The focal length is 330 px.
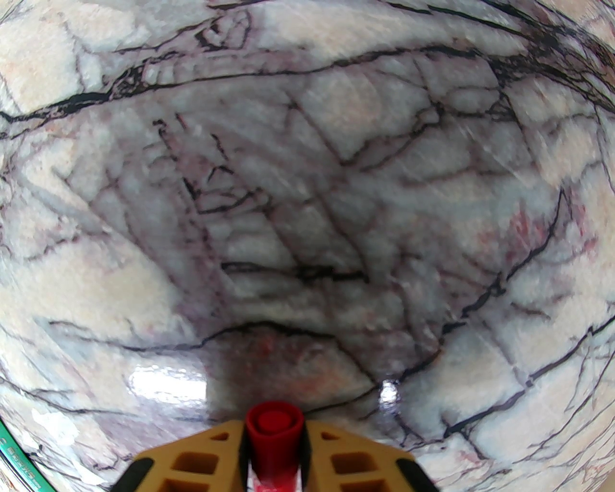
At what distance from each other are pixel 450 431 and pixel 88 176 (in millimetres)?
149

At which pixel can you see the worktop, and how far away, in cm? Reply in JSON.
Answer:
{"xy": [336, 192], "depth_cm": 7.9}

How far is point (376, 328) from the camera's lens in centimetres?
8.4

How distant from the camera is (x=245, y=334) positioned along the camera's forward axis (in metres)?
0.088

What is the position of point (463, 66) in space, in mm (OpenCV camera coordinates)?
(53, -52, 68)

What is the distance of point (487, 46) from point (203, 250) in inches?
4.19

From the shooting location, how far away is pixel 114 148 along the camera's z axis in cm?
8.2

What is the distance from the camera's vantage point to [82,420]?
0.339ft

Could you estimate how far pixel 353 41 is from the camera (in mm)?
71

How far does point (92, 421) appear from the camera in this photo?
0.103 meters

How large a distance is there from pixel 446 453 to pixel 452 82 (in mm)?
128

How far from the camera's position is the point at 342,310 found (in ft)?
0.276

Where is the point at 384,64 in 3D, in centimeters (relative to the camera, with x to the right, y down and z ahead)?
(2.8, -4.9, 7.1)

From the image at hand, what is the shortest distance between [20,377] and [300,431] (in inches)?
5.20

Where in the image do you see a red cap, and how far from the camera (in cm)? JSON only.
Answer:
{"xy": [275, 419], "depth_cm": 8.4}

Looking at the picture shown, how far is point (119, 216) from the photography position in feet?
0.279
